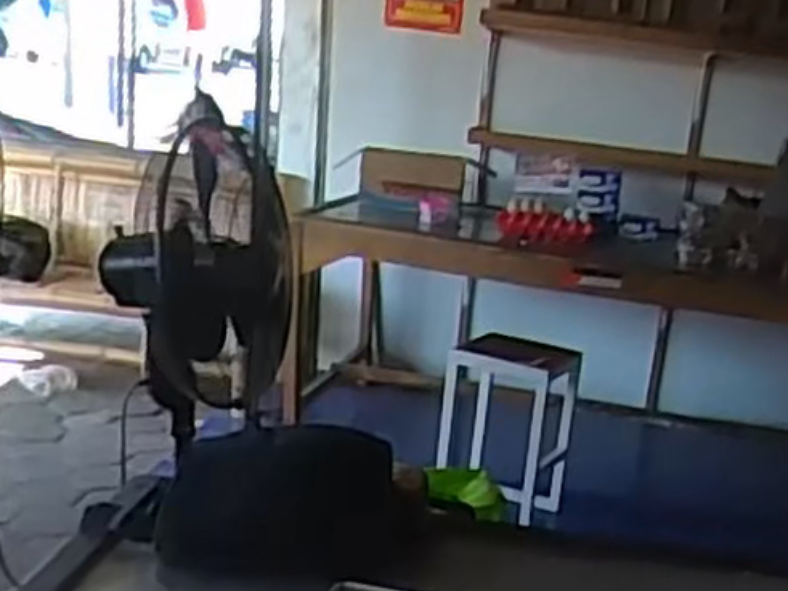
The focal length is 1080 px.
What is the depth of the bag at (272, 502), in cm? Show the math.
Edges: (159, 509), (423, 507)
Actual size ≈ 29.9 cm
Apparent size = √((423 - 159)² + (509 - 507)²) = 264 px
Depth = focal length × actual size / apparent size = 1080 × 29.9 / 264 = 122.3 cm
